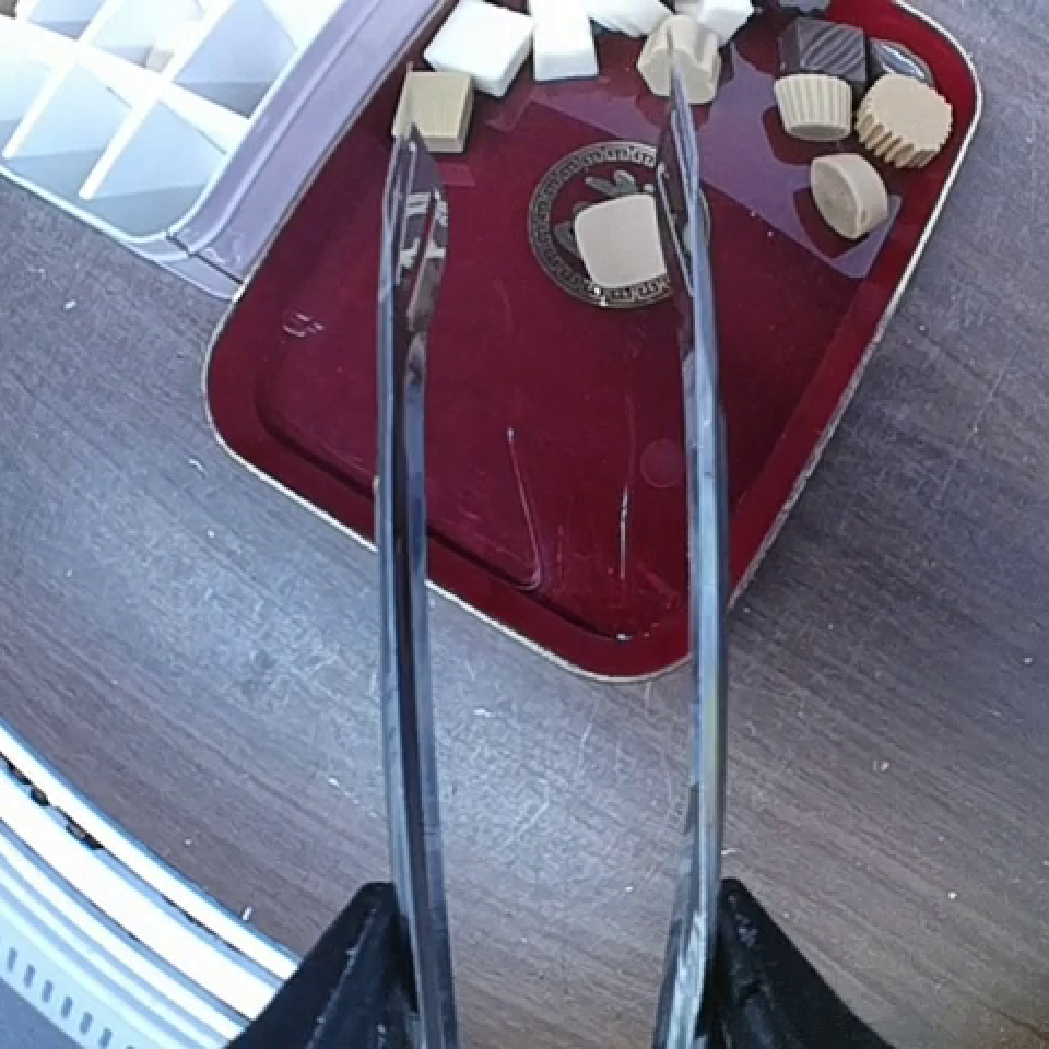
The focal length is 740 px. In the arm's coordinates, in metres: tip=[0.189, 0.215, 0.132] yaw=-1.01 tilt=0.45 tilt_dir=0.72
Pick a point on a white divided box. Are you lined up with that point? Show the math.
White divided box: at (114, 108)
Going straight down, the gripper lands at: (581, 712)
Gap right in the picture ≈ -0.155 m
Gap up in the picture ≈ 0.203 m
Picture right, in the arm's axes = (cos(yaw), sin(yaw)) = (cos(-1.01), sin(-1.01)) = (0.532, -0.847)
Picture up, in the arm's axes = (-sin(yaw), cos(yaw)) = (0.847, 0.532)
Move = gap right * picture right + gap up * picture up = -0.155 * (0.532, -0.847) + 0.203 * (0.847, 0.532) = (0.089, 0.239) m
Target = tip + move = (0.189, 0.215) + (0.089, 0.239) = (0.278, 0.454) m
Length of the move = sqrt(0.089^2 + 0.239^2) = 0.255 m
Lined up (within 0.02 m)? 0.255 >= 0.02, so no
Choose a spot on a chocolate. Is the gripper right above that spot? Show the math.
Chocolate: at (818, 44)
Going straight down, the gripper lands at: (581, 712)
Gap right in the picture ≈ 0.080 m
Gap up in the picture ≈ 0.203 m
Picture right, in the arm's axes = (cos(yaw), sin(yaw)) = (cos(-1.01), sin(-1.01)) = (0.532, -0.847)
Picture up, in the arm's axes = (-sin(yaw), cos(yaw)) = (0.847, 0.532)
Move = gap right * picture right + gap up * picture up = 0.080 * (0.532, -0.847) + 0.203 * (0.847, 0.532) = (0.215, 0.040) m
Target = tip + move = (0.189, 0.215) + (0.215, 0.040) = (0.404, 0.255) m
Length of the move = sqrt(0.215^2 + 0.040^2) = 0.219 m
Lined up (within 0.02 m)? 0.219 >= 0.02, so no
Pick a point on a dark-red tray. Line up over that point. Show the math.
Dark-red tray: at (556, 416)
Going straight down, the gripper lands at: (581, 712)
Gap right in the picture ≈ -0.006 m
Gap up in the picture ≈ 0.088 m
Picture right, in the arm's axes = (cos(yaw), sin(yaw)) = (cos(-1.01), sin(-1.01)) = (0.532, -0.847)
Picture up, in the arm's axes = (-sin(yaw), cos(yaw)) = (0.847, 0.532)
Move = gap right * picture right + gap up * picture up = -0.006 * (0.532, -0.847) + 0.088 * (0.847, 0.532) = (0.071, 0.052) m
Target = tip + move = (0.189, 0.215) + (0.071, 0.052) = (0.260, 0.267) m
Length of the move = sqrt(0.071^2 + 0.052^2) = 0.088 m
Lined up before moving (within 0.02 m)? 0.088 >= 0.02, so no
